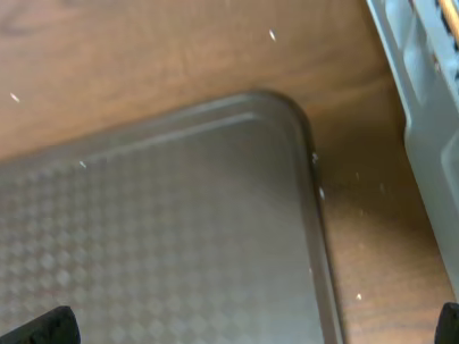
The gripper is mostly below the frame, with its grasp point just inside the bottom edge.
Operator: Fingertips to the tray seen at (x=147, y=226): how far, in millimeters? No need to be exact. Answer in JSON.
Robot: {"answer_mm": 237}
